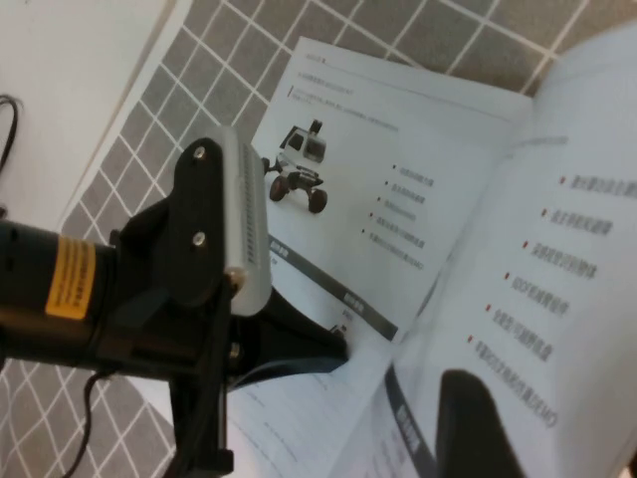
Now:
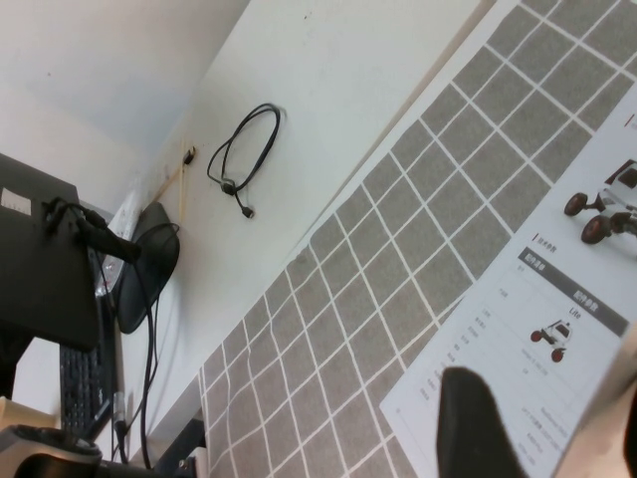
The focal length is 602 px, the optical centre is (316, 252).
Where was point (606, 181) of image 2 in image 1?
[280, 146]
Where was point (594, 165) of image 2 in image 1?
[272, 132]
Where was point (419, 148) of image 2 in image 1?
[143, 128]
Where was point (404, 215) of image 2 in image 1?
[139, 194]
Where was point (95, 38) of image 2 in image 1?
out of view
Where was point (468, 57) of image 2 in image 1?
[171, 37]
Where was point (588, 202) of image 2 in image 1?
[270, 165]
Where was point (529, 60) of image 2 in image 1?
[217, 39]
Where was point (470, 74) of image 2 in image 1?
[174, 54]
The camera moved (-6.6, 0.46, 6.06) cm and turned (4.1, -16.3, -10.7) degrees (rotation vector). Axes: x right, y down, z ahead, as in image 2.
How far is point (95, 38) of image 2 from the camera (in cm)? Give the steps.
In image 1: out of view, so can't triangulate
Estimated depth ≈ 115.1 cm
